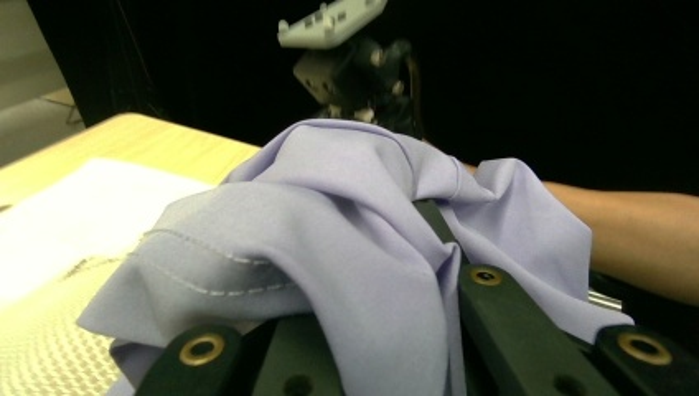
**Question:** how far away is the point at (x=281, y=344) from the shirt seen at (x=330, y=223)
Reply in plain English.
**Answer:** roughly 1.0 in

